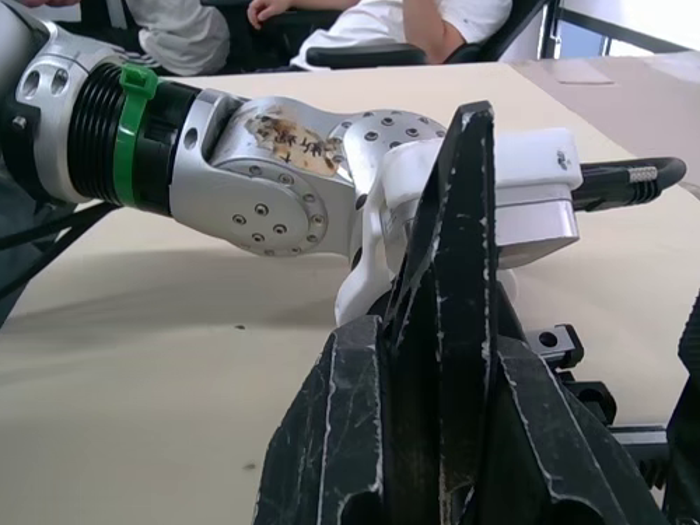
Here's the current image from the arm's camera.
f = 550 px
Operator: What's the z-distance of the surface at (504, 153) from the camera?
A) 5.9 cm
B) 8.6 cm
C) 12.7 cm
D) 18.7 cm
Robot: C
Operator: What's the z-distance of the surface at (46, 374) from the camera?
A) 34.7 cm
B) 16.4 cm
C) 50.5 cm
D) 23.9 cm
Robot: D
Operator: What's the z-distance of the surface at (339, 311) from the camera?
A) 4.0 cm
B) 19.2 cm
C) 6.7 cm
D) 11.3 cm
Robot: B
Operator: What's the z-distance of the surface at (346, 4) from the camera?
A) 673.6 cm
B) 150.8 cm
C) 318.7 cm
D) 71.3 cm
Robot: B
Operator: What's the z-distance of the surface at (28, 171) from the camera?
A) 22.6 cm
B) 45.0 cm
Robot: A
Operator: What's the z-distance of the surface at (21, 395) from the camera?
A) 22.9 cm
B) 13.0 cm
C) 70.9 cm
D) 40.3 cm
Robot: A
